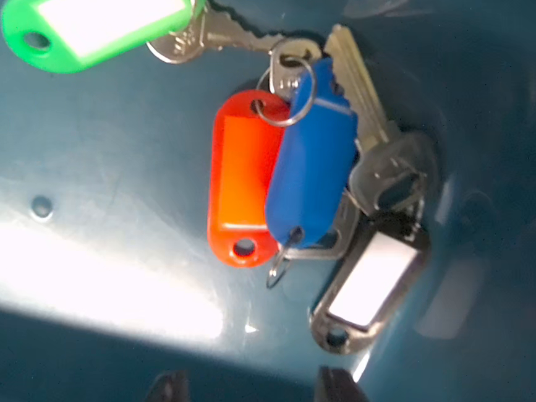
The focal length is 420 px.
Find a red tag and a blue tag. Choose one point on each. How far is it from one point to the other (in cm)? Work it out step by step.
Red tag: pixel (245, 176), depth ≈ 11.2 cm
Blue tag: pixel (313, 156), depth ≈ 10.8 cm
Gap across the image ≈ 1.8 cm
Depth gap = 11.2 - 10.8 = 0.4 cm
Total distance = sqrt(gap across the image^2 + depth gap^2) = sqrt(1.8^2 + 0.4^2) = 1.8 cm
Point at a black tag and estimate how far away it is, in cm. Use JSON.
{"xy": [369, 282], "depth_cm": 12.3}
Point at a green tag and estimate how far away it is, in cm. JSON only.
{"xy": [101, 2], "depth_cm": 9.4}
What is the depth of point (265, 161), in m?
0.112
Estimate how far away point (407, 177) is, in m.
0.117
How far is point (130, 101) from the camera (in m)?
0.111
